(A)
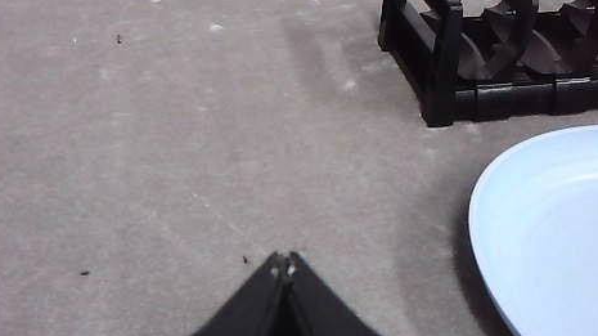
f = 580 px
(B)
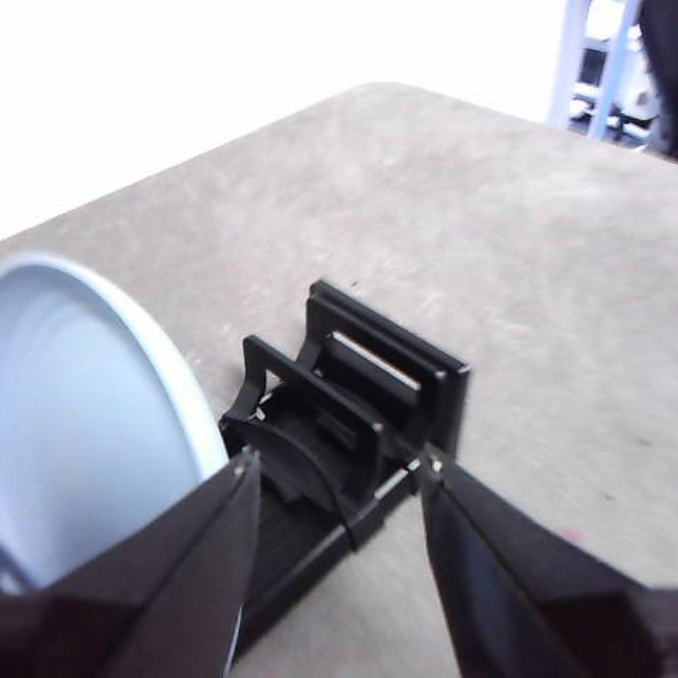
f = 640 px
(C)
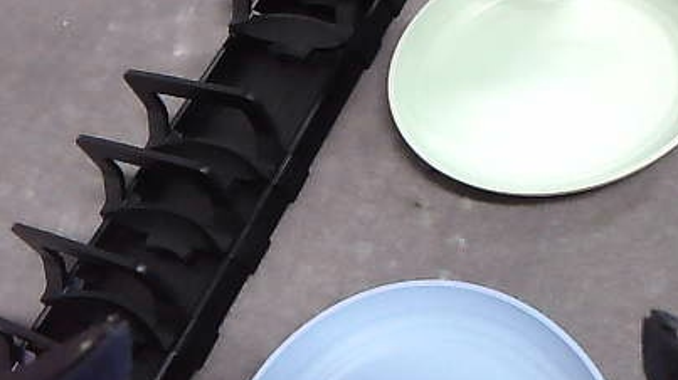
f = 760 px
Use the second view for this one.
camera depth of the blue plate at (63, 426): 28 cm
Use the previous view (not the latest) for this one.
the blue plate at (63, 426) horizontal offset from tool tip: left by 12 cm
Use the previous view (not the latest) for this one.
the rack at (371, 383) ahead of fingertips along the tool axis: 23 cm
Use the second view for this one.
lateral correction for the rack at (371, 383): right by 2 cm
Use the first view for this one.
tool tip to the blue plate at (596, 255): 20 cm
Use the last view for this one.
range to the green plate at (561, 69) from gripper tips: 37 cm
